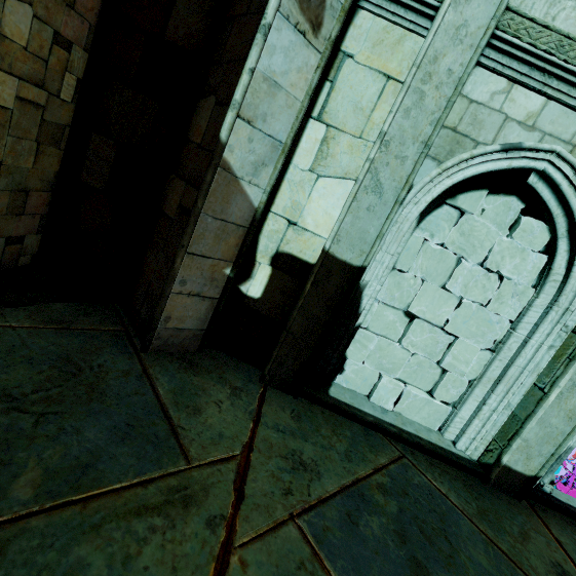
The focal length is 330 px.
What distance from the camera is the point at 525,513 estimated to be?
14.8 ft

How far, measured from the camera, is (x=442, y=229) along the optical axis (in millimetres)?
4613

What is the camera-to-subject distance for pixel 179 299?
394 cm

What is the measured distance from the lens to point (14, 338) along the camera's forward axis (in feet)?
10.6

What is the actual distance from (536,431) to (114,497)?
16.4ft

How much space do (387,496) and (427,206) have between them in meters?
3.48

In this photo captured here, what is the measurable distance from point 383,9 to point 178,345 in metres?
4.65

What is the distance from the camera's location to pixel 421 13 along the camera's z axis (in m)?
3.60

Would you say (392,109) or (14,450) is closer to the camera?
(14,450)

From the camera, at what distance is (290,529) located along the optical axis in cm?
274

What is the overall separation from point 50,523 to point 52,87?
4.20 metres

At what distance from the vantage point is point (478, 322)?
4841 mm

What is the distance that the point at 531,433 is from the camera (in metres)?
4.48

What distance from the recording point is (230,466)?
3034 mm

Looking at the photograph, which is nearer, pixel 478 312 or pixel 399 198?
pixel 399 198

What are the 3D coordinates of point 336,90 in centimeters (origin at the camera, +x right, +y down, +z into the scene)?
(57, -236, 390)

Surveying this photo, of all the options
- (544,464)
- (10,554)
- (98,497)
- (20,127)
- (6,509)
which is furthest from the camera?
(544,464)

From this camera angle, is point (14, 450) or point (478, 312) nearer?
point (14, 450)

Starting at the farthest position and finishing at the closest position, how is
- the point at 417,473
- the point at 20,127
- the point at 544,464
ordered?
the point at 544,464 > the point at 417,473 > the point at 20,127

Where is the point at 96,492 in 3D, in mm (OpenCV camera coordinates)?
(-1361, 1440, 2305)

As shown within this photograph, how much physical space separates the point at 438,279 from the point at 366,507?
10.1ft

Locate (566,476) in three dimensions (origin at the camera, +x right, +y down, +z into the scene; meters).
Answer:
(4.38, 2.97, 5.42)

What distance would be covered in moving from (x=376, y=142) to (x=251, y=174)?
1.46 meters
